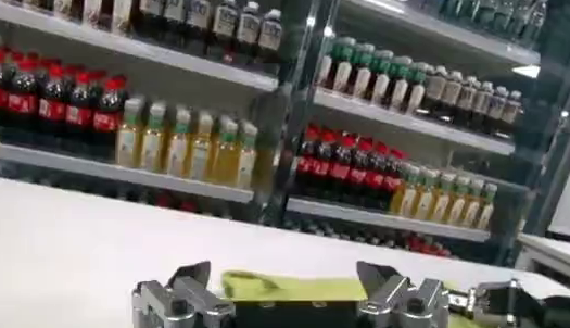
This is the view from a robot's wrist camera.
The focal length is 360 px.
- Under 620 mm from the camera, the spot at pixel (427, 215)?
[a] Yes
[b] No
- [b] No
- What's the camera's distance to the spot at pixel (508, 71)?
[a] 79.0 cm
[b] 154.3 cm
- [b] 154.3 cm
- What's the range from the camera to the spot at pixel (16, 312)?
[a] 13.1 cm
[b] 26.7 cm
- [b] 26.7 cm
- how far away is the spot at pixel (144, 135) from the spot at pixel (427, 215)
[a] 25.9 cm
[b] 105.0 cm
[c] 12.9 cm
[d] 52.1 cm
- [b] 105.0 cm
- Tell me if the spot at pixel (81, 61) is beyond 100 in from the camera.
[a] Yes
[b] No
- [b] No
